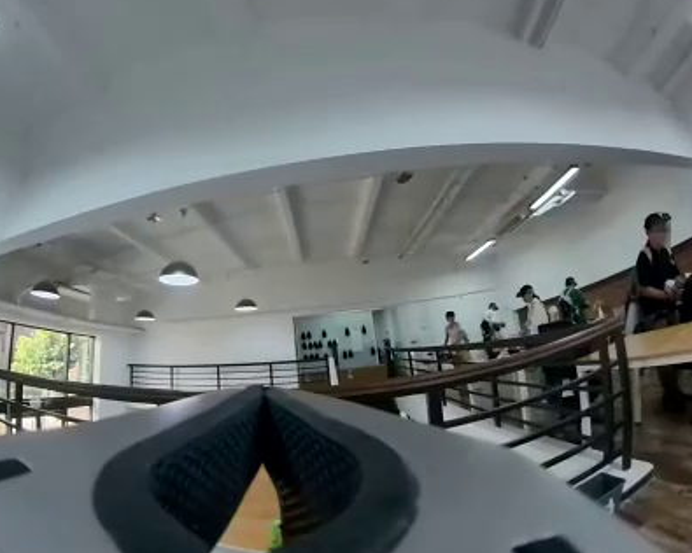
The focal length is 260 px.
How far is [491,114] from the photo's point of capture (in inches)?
65.66

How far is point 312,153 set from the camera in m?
1.468

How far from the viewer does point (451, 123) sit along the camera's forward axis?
1607 millimetres

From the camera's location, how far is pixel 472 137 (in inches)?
61.99

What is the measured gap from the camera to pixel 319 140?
150.0cm

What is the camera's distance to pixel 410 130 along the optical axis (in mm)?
1562

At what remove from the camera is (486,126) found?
1.620 metres
